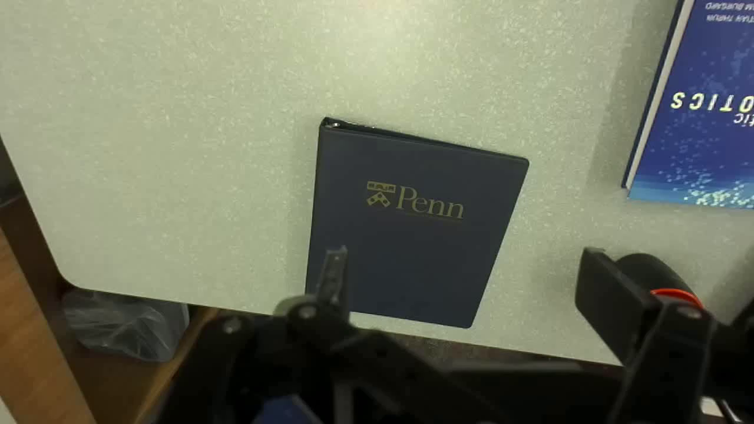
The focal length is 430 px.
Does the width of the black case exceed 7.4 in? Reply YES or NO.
YES
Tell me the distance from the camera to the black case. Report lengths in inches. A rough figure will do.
24
